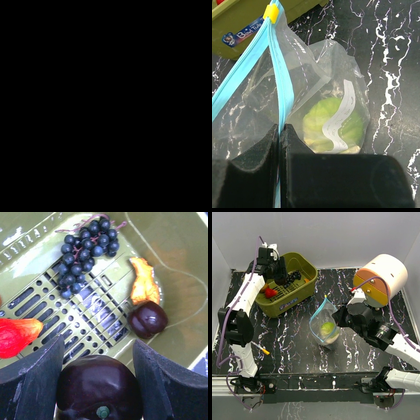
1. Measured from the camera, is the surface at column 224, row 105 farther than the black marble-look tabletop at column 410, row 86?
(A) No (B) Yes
A
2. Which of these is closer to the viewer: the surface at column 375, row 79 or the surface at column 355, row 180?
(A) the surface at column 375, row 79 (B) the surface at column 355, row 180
B
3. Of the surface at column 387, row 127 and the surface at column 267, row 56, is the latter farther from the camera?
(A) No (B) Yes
A
